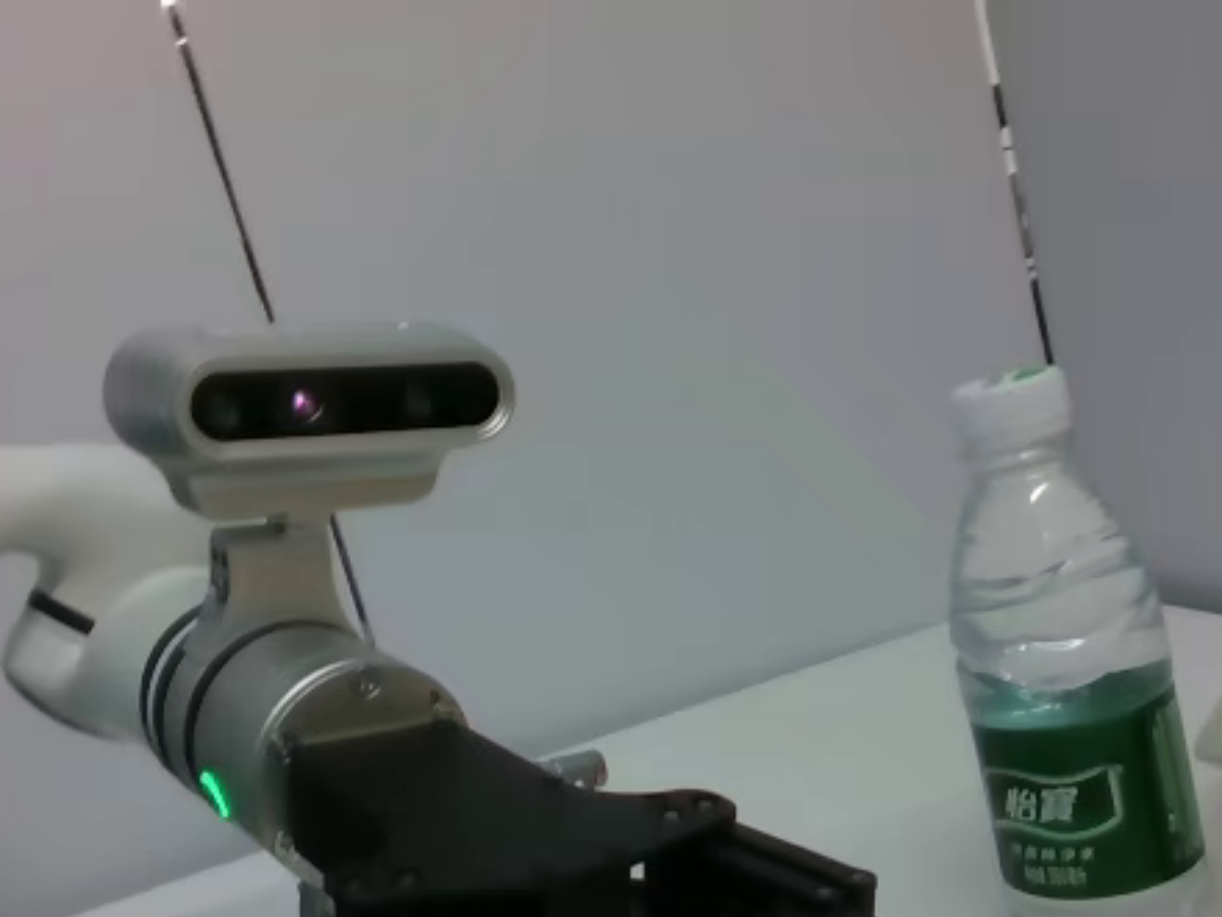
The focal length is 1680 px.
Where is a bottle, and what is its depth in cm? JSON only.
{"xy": [1076, 696], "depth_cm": 47.3}
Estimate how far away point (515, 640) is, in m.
0.879
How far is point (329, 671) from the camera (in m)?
0.397
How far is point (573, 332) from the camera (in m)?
0.859
